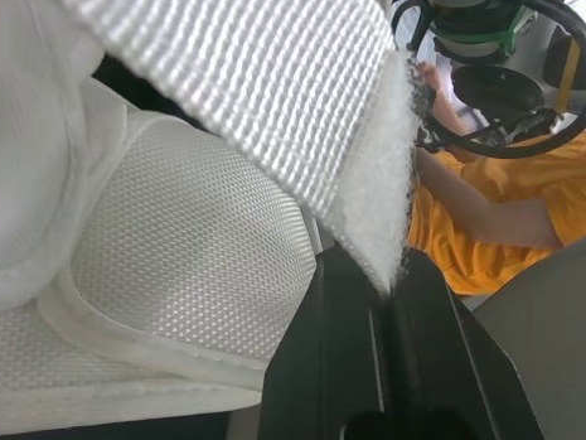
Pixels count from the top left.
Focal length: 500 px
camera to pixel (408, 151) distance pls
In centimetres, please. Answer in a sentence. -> Seen from the camera, pixel (408, 151) lies at a depth of 8 cm.
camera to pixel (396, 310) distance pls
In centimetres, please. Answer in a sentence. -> Seen from the camera, pixel (396, 310) lies at a depth of 7 cm.
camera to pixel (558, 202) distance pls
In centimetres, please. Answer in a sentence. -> Seen from the camera, pixel (558, 202) lies at a depth of 88 cm.
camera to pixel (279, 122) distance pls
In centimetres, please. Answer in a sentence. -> Seen from the camera, pixel (279, 122) lies at a depth of 7 cm.
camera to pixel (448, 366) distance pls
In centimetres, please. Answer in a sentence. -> Seen from the camera, pixel (448, 366) lies at a depth of 6 cm.
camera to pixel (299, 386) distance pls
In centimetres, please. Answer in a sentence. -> Seen from the camera, pixel (299, 386) lies at a depth of 6 cm.
